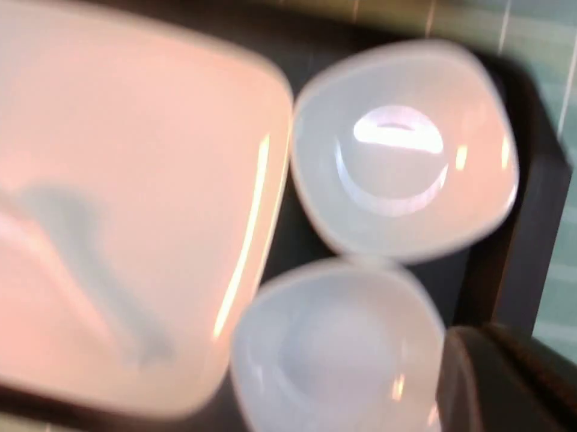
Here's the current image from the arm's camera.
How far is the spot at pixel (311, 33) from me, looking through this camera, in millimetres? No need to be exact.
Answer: 346
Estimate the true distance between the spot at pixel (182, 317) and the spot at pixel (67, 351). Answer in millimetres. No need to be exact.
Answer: 74
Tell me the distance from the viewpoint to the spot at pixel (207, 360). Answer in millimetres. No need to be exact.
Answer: 339
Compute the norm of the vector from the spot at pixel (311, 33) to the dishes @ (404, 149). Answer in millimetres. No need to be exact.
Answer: 94
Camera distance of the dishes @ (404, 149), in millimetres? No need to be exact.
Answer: 348
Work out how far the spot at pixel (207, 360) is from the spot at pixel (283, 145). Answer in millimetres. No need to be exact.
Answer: 144
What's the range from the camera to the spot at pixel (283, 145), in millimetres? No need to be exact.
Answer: 345
